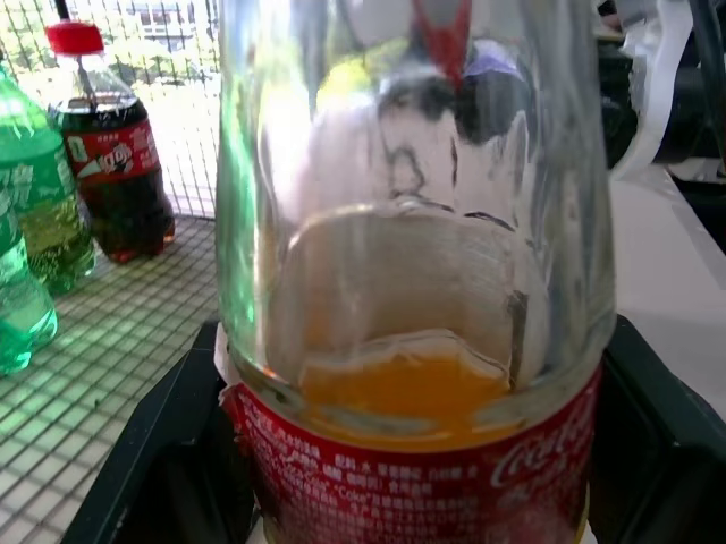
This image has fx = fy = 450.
Camera distance of the point at (649, 409)? (in cm) A rough figure will do. -> Approximately 6 centimeters.
Camera distance of the point at (33, 321)? (in cm) A rough figure will do. -> Approximately 24 centimeters.
Camera distance of the point at (242, 433)? (in cm) A rough figure will do. -> Approximately 6 centimeters.
Camera distance of the point at (59, 192)? (in cm) A rough figure will do. -> Approximately 27 centimeters.
Camera distance of the point at (55, 524)? (in cm) A rough figure will do. -> Approximately 18 centimeters.
Camera distance of the point at (77, 73)? (in cm) A rough figure will do. -> Approximately 27 centimeters.
